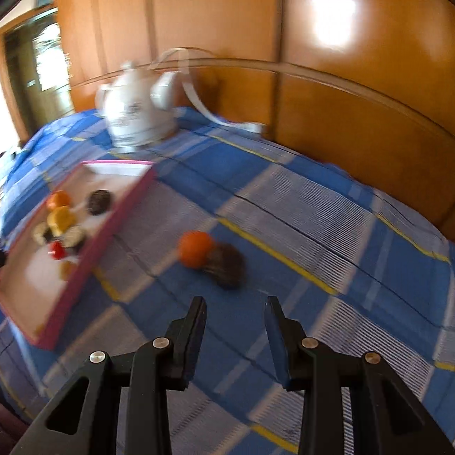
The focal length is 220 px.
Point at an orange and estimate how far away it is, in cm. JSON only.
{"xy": [195, 245], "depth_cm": 20.7}
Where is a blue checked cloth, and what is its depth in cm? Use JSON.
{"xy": [353, 264], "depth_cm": 22.8}
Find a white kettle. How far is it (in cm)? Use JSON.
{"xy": [135, 106], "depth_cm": 30.9}
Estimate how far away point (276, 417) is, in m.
0.14
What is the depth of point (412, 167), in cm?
25.2
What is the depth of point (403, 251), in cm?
23.6
